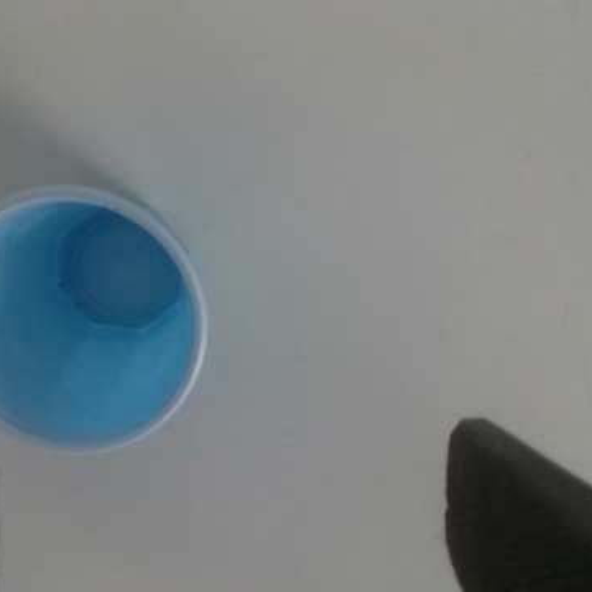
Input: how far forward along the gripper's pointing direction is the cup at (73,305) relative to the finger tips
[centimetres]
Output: ~14.7 centimetres
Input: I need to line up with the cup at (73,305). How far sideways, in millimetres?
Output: 50 millimetres to the left
